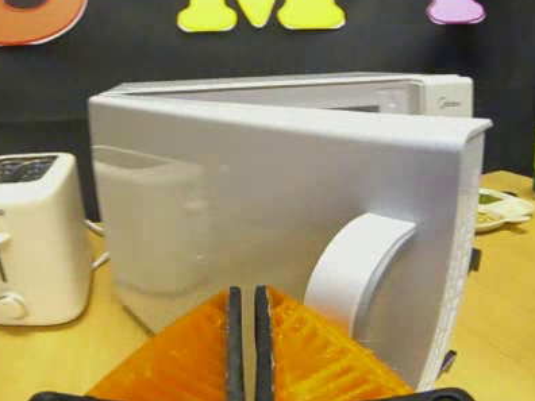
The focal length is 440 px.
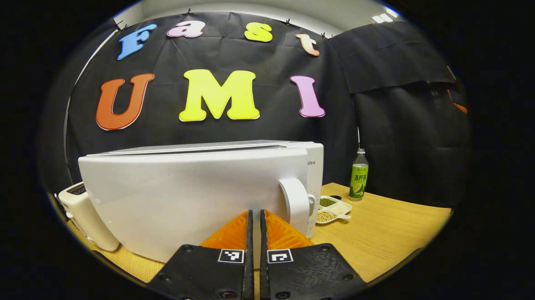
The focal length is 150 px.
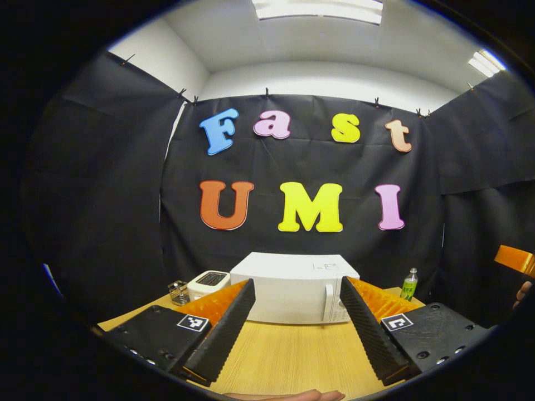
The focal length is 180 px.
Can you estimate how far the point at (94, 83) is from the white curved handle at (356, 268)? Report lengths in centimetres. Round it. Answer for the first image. 74 cm
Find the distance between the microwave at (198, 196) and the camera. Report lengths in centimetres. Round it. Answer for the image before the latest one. 13 cm
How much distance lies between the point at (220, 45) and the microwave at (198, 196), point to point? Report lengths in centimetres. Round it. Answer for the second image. 88 cm
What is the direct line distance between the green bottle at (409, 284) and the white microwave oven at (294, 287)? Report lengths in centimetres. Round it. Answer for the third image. 50 cm
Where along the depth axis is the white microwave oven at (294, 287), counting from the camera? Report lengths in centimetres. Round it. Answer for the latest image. 49 cm
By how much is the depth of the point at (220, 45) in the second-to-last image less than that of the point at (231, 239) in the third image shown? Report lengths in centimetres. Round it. 38 cm
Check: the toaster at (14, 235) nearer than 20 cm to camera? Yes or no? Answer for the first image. No
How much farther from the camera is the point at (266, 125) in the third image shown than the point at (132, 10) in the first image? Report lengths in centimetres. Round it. 34 cm
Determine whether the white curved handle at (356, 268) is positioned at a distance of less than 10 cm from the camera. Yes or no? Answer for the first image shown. No
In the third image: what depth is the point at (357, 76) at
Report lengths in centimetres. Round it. 126 cm
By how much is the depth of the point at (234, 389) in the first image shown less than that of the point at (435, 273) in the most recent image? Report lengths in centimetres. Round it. 63 cm
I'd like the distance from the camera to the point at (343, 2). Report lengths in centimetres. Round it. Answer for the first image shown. 84 cm
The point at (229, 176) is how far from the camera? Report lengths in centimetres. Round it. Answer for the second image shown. 14 cm
